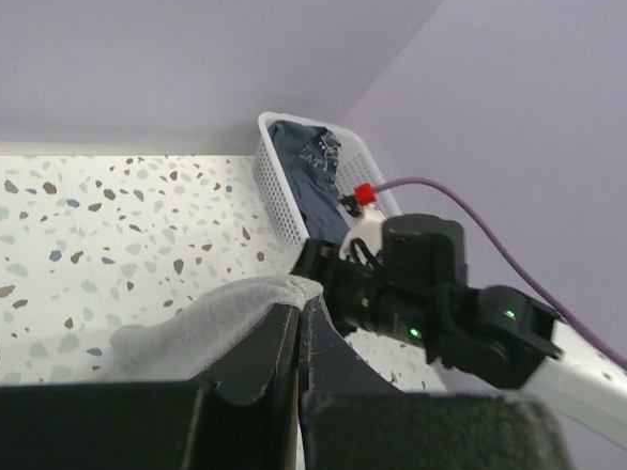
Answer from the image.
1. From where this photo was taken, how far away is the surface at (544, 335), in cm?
32.0 cm
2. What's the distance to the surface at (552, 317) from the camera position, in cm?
33.9 cm
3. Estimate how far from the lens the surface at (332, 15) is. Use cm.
63.2 cm
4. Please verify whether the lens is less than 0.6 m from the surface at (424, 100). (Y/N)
N
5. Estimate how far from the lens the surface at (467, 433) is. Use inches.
1.2 in
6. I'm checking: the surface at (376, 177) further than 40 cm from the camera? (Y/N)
Y
